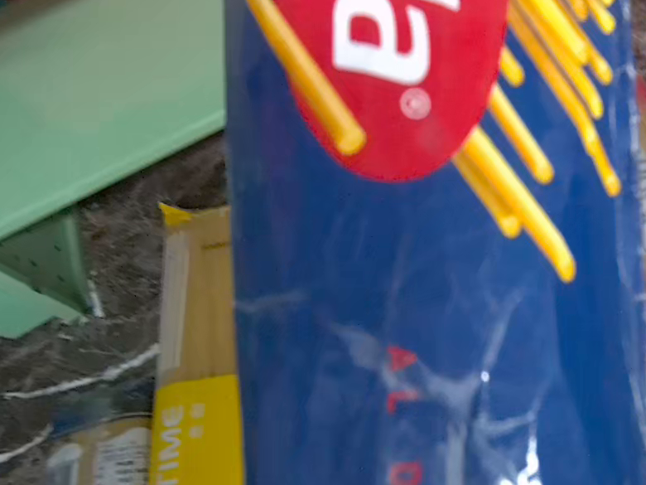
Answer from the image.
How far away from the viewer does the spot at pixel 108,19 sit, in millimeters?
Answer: 462 mm
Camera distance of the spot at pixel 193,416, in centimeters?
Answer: 40.8 cm
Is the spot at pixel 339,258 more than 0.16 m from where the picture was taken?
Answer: nope
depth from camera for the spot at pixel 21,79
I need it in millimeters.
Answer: 463 mm
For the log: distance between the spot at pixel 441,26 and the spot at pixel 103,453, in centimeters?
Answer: 41.5 cm
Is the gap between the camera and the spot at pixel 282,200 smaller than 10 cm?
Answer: yep
